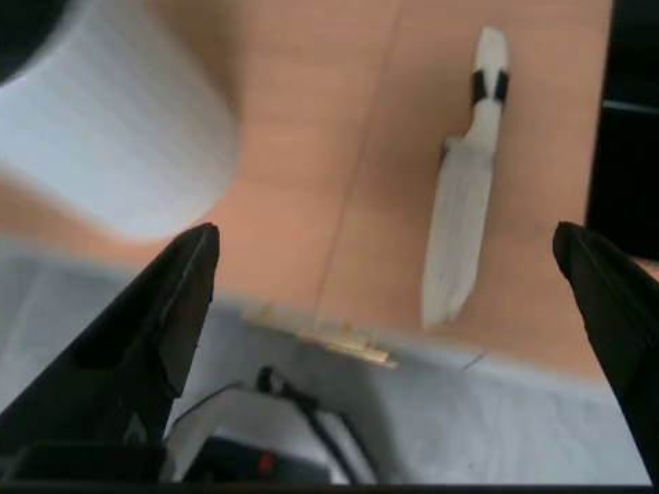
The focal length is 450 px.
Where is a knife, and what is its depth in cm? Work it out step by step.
Pixel: (462, 204)
Endpoints: (438, 174), (491, 182)
Apparent size = sqrt((491 - 438)^2 + (182 - 174)^2) = 54 px
True size ≈ 4.5 cm
Distance from the camera = focal length * true size / apparent size = 450 * 4.5 / 54 = 37.5 cm
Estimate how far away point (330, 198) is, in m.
0.409
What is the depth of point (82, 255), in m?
0.425
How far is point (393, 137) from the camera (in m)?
0.421
